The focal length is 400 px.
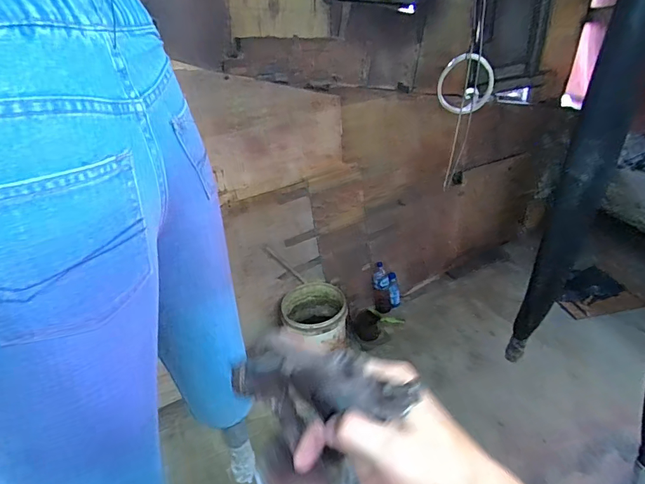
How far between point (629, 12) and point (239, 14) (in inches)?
45.93

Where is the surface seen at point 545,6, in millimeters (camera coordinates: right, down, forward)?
(1071, -1129, 1926)

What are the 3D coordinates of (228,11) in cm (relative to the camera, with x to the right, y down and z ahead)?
(-33.1, -81.5, 141.6)

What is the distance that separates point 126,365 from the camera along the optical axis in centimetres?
32.5

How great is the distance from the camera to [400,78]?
74.39 inches

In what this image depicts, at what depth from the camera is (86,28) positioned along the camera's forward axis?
0.278 m

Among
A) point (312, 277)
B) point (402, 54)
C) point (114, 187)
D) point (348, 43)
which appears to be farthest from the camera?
point (312, 277)

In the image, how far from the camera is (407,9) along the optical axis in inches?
66.13

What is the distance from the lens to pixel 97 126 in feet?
0.898

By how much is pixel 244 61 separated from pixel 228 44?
0.078 meters

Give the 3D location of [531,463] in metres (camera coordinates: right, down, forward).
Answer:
(0.816, 0.865, 1.564)

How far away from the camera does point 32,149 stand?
24.2 centimetres

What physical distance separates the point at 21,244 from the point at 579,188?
51.09 inches

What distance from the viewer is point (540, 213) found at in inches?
100.50

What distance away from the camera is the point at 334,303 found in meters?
2.043

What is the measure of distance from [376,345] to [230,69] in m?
1.505

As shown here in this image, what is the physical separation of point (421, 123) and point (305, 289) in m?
1.004

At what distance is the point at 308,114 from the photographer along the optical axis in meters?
1.706

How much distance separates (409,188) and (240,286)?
0.993m

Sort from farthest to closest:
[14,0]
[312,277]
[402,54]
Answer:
1. [312,277]
2. [402,54]
3. [14,0]

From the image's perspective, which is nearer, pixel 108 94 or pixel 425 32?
pixel 108 94

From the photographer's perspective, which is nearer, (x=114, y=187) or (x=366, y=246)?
(x=114, y=187)

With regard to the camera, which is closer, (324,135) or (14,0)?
(14,0)
